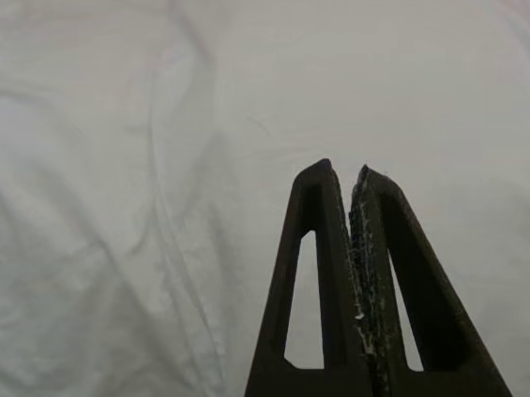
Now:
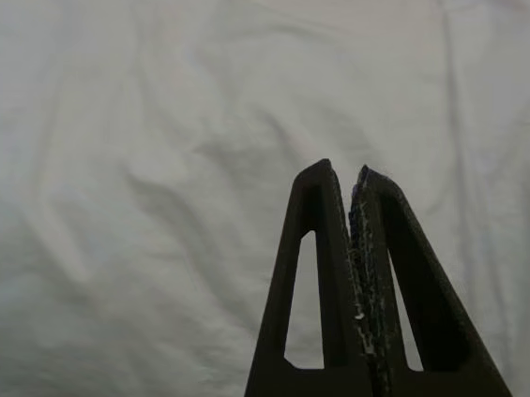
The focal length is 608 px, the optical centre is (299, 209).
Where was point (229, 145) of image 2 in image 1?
out of view
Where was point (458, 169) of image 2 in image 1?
[155, 212]
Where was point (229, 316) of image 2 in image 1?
out of view
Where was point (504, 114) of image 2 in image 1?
[189, 160]
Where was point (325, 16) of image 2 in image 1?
[49, 76]
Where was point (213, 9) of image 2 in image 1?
out of view
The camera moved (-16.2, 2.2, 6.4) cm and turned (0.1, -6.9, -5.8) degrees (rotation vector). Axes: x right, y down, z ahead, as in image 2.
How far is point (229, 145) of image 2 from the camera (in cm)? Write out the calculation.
Match in image 1: out of view, so can't triangulate
Depth by eye ≈ 43.9 cm
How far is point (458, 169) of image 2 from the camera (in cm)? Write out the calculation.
Match in image 1: (155, 212)
Lens distortion: small
Without the rotation = (155, 212) rotated by (-0.1, 6.9, 5.8) degrees = (231, 202)
Disparity in x = 231 - 458 = -227 px
Pixels from centre = 231 - 299 = -68 px
Depth = (focal length * move right - pixels from centre * move ahead) / disparity = (608 * (-16.2) - (-68) * 6.4) / (-227) = (-9849.6 - (-435.2)) / (-227) = -9414.4 / (-227) = 41.5 cm
